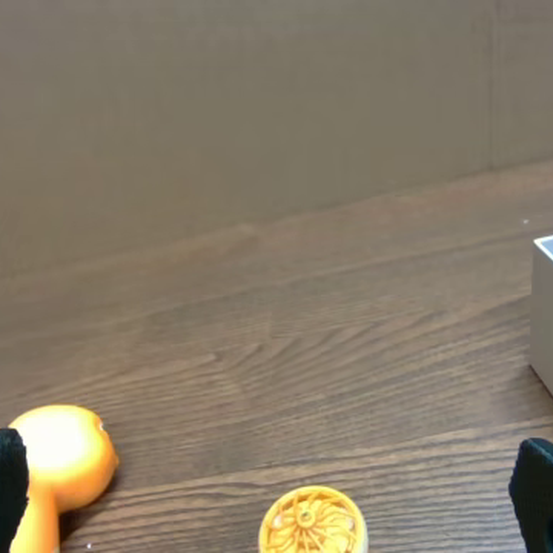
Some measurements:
If I put my fingers on the right side of the orange toy at (72,460), from the camera's view, are they between the orange toy at (72,460) and the yellow disc at (314,519)?
yes
Was the camera aimed too far left to have the orange toy at (72,460) centred?
no
